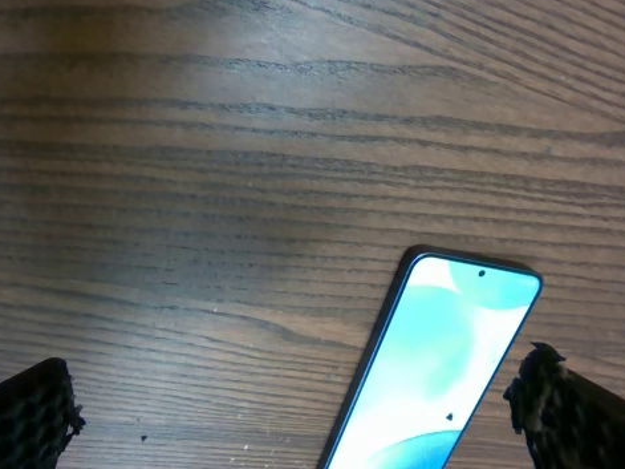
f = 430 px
Is the target, the phone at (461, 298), left or right of where the fingers are? Use a full sentence.
Answer: With respect to the fingers, the phone is located on the right.
What is the remaining forward travel for the fingers to reach the phone? A rough figure will do. Use a full sentence.
Answer: For the fingertips to be even with the phone, the arm must advance 10 cm.
